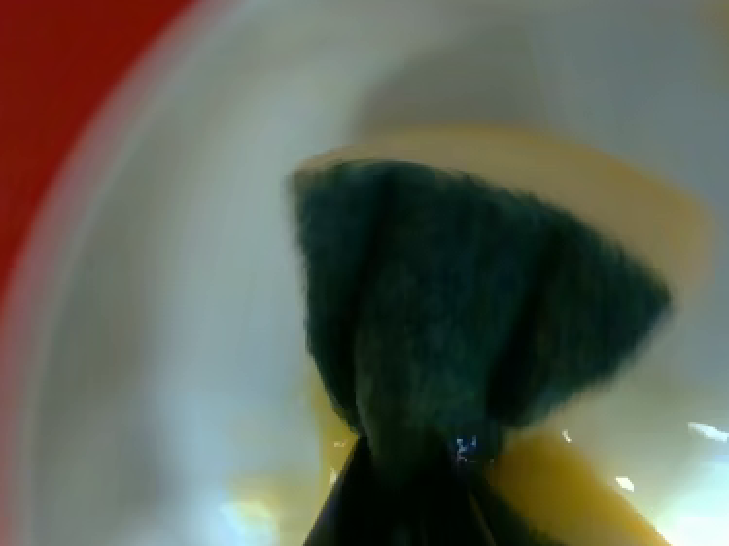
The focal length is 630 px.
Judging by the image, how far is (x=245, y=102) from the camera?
0.331 feet

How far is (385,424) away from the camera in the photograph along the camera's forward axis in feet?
0.337

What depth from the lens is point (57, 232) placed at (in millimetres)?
104

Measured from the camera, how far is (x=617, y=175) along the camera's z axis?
0.343 feet

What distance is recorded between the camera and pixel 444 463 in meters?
0.088

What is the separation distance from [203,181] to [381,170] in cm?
2.9

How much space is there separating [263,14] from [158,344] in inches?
2.21

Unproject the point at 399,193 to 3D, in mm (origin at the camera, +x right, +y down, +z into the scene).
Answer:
(6, -13, 106)

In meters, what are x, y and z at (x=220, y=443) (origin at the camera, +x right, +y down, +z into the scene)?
(-0.024, 0.029, 0.111)

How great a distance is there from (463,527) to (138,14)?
0.296 ft

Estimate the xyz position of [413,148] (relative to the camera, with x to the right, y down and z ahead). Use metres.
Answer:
(0.008, -0.021, 0.104)

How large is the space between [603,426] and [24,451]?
0.099 meters

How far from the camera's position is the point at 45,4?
0.335ft

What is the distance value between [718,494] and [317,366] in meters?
0.077

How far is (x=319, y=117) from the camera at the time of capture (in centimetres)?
10.2

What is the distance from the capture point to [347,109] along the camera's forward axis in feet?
0.335

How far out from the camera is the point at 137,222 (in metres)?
0.104

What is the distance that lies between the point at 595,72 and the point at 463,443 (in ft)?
0.216
